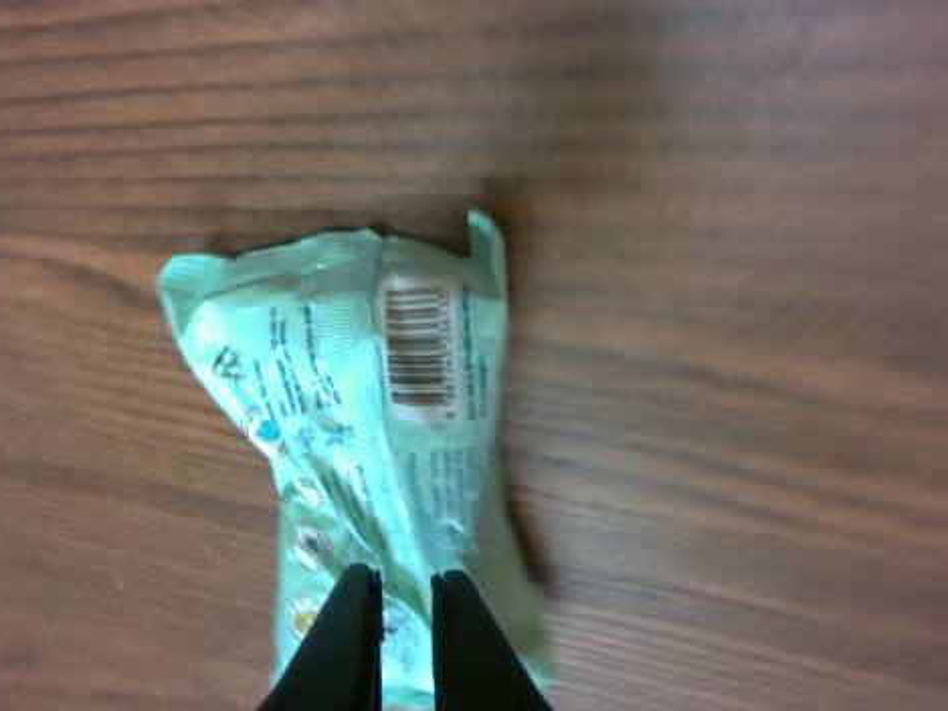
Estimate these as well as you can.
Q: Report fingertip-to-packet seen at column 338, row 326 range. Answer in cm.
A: 5.6
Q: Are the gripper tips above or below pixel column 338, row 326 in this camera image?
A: below
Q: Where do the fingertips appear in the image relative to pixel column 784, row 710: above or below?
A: above
